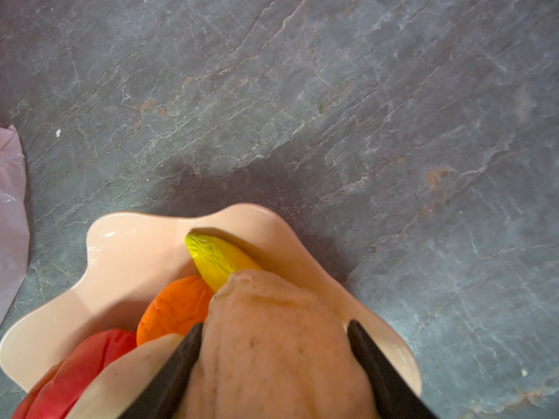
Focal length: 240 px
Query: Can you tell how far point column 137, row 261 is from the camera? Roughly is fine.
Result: 0.16 metres
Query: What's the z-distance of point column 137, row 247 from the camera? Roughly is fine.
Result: 0.15 metres
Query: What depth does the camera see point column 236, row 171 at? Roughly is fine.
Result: 0.20 metres
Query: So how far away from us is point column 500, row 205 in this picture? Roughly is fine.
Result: 0.17 metres
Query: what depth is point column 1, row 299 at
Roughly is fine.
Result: 0.22 metres
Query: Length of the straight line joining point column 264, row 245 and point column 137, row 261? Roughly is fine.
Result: 0.09 metres
